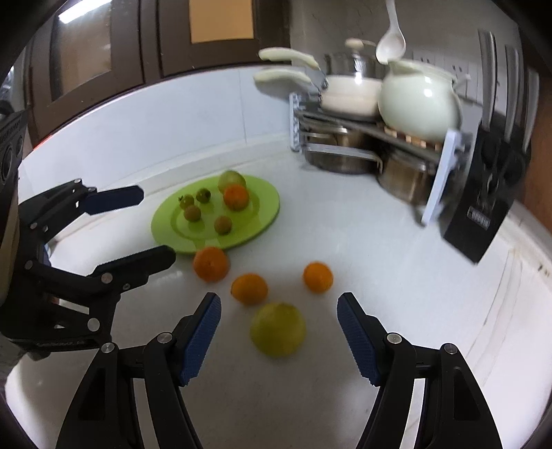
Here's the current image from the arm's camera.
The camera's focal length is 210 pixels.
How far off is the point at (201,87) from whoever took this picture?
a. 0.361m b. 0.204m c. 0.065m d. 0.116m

a.

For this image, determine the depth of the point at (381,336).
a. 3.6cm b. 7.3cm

b.

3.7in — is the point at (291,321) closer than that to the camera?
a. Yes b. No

b.

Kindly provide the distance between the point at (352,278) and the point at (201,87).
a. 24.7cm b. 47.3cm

b.

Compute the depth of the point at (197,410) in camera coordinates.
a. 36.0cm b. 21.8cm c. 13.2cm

c.

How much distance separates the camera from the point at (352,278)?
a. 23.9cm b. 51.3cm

a.

